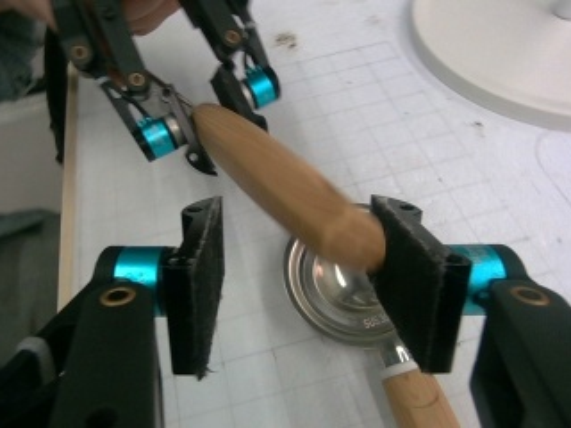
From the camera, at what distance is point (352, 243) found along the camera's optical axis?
0.081m

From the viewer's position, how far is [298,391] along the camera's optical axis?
0.570ft

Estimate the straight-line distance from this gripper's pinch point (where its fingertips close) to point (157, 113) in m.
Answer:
0.086

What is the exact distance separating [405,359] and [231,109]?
12.7 centimetres

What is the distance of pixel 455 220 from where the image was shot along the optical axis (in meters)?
0.216

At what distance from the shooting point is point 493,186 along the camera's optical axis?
226 mm

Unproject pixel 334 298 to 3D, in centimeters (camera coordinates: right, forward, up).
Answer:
(2.3, 18.5, -4.0)

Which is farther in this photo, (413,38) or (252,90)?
(413,38)

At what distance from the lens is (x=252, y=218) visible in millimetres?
222

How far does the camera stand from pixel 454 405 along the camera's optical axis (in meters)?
0.169

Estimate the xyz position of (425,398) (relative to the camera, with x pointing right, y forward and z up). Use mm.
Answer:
(53, 153, -71)

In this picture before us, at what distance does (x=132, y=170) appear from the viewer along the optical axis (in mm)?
247

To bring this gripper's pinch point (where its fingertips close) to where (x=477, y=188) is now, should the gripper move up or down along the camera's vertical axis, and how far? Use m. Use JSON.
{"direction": "up", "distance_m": 0.021}

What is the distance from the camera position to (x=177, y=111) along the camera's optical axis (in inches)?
5.97

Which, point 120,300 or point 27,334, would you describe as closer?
point 120,300

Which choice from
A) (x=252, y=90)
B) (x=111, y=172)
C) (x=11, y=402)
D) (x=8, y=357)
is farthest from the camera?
(x=8, y=357)

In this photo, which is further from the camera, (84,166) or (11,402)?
(84,166)

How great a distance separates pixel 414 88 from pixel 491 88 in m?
0.046

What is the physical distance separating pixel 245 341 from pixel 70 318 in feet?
0.415

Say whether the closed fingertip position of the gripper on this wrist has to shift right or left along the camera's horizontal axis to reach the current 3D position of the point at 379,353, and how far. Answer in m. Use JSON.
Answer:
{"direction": "right", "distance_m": 0.042}

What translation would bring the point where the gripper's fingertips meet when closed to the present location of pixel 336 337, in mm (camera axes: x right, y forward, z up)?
(21, 60, -48)

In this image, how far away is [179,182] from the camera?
239 mm

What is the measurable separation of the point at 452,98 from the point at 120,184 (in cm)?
22.4

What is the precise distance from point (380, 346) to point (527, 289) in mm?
114

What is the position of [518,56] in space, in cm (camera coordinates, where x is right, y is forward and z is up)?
(15.4, 26.7, 10.5)

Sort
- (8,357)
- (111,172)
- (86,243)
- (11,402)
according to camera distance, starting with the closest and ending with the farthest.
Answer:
(11,402), (86,243), (111,172), (8,357)

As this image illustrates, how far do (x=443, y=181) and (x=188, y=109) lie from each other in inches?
5.91
